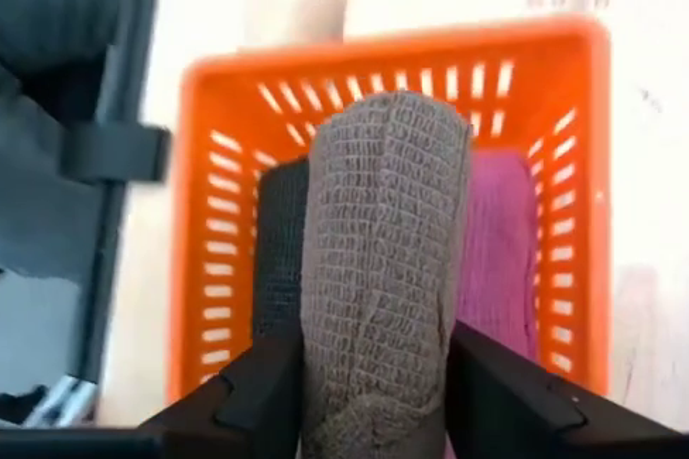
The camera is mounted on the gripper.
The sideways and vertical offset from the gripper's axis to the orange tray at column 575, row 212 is 5.2 cm to the right and 2.7 cm up.
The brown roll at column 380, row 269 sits 3.4 cm from the gripper's fingertips.
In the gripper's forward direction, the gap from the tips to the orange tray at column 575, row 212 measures 1.3 cm.
